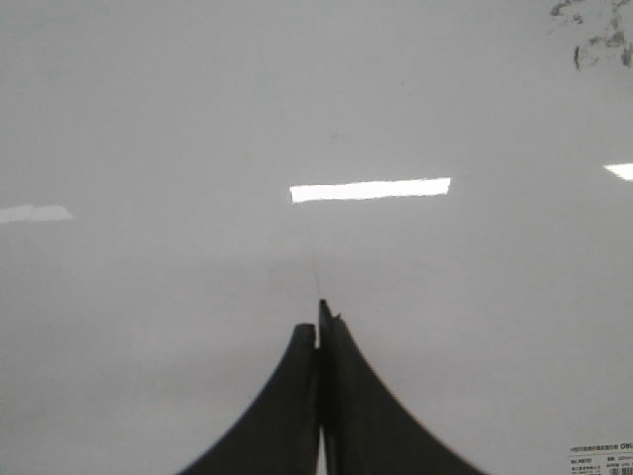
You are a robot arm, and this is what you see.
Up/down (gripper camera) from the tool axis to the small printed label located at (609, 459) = down
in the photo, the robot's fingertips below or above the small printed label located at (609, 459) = above
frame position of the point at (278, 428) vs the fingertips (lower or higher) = lower
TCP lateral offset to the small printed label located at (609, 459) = right 17.9 cm
